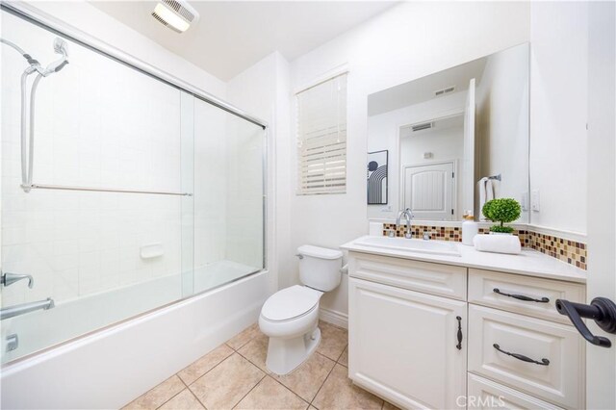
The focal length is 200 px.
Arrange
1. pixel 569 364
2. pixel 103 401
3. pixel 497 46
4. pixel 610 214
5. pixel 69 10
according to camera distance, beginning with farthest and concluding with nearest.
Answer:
pixel 69 10 → pixel 497 46 → pixel 103 401 → pixel 569 364 → pixel 610 214

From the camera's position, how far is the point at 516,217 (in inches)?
41.6

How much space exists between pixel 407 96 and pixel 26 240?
268 centimetres

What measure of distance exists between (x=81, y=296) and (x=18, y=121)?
119cm

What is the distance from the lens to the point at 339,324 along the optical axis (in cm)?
175

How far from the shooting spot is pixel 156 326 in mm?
1199

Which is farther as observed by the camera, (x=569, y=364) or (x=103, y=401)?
(x=103, y=401)

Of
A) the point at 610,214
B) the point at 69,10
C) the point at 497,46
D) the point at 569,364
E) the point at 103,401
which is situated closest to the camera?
the point at 610,214

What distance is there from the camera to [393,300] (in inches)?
39.2

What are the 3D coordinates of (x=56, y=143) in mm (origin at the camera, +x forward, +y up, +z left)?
(1401, 423, 1743)

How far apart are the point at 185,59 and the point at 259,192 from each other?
1.54 metres

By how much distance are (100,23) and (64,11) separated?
181 mm

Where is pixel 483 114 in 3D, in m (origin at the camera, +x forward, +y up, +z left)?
(1.24, 0.56, -1.08)

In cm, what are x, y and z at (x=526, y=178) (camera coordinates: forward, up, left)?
(112, 15, -121)

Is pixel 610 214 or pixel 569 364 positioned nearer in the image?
pixel 610 214

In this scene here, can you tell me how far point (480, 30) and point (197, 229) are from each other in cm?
261

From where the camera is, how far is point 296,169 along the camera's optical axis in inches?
79.2

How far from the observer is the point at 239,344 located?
60.5 inches

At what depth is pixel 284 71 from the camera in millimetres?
2018

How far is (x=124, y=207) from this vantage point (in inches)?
66.9

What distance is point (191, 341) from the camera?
1.36 meters

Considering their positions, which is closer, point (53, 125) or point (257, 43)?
point (53, 125)

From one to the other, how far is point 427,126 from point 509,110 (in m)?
0.41
